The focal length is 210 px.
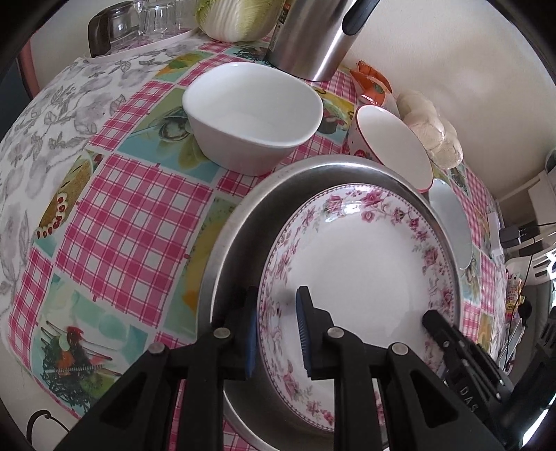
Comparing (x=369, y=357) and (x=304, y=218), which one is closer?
(x=369, y=357)

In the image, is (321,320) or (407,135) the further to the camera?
(407,135)

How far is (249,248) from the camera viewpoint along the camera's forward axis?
0.11 metres

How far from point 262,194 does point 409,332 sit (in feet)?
0.55

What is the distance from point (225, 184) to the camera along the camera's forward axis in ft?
0.60

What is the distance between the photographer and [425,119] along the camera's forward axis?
9.71 inches

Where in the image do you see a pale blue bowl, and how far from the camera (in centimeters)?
(451, 222), 22.3 centimeters

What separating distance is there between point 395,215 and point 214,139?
0.16 meters

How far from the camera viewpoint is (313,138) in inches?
9.07

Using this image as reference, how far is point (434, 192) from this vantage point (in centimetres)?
20.8

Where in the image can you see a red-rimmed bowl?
[396,146]

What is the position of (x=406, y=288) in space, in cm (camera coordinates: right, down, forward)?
(11.8, 4.5, 16.5)

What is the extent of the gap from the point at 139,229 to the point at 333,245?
0.15m

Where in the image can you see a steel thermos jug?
[312, 35]

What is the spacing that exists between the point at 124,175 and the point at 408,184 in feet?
0.86

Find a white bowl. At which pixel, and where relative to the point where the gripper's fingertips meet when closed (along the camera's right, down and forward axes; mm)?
[254, 115], offset (-26, -174, 80)

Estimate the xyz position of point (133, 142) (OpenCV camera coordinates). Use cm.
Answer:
(-14.8, -10.0, 16.6)

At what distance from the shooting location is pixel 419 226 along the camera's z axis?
0.539 feet

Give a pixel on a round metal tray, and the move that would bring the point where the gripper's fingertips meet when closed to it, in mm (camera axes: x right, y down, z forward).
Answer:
(239, 242), offset (-18, -33, -26)

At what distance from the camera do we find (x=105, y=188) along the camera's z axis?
14.7cm

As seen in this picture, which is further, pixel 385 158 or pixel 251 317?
pixel 385 158

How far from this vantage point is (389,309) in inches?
6.08
